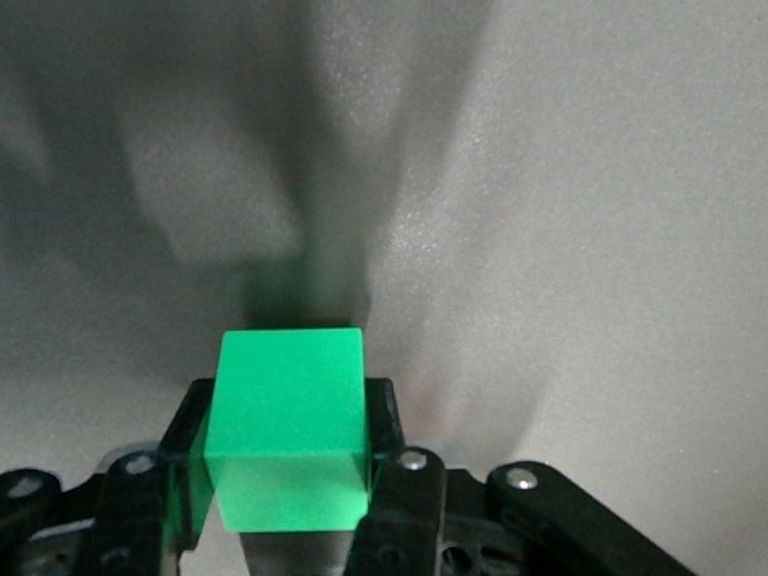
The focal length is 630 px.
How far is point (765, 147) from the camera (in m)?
0.144
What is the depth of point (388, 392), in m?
0.149
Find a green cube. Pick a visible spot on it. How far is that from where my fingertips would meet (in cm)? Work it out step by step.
Where the fingertips would meet: pixel (293, 441), depth ≈ 16.4 cm
Green cube: pixel (286, 441), depth ≈ 13.2 cm
Forward = object depth − fingertip depth = 13.2 − 16.4 = -3.2 cm
Right of the fingertips ≈ 0.1 cm
Down from the fingertips ≈ -1.2 cm
Straight-line distance = √(forward² + right² + down²) = √((-3.2)² + 0.1² + (-1.2)²) = 3.4 cm
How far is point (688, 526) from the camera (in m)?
0.260
